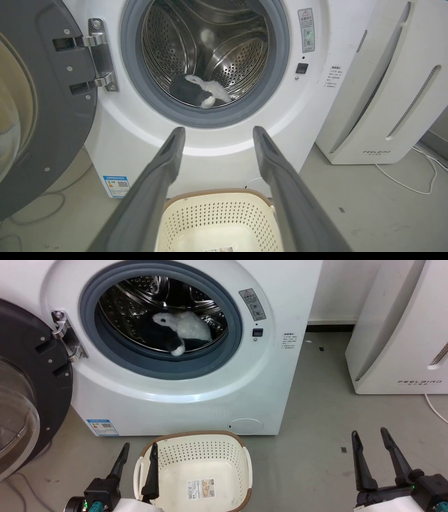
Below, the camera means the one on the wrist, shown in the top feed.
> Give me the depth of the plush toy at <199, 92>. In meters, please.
0.503 meters
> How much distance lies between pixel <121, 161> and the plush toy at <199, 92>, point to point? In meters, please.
0.289 meters
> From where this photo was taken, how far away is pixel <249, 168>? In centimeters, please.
50.7 centimeters
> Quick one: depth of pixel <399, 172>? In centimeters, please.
79.6 centimeters
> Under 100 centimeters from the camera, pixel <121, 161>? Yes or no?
yes
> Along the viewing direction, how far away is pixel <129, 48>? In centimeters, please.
33.1 centimeters
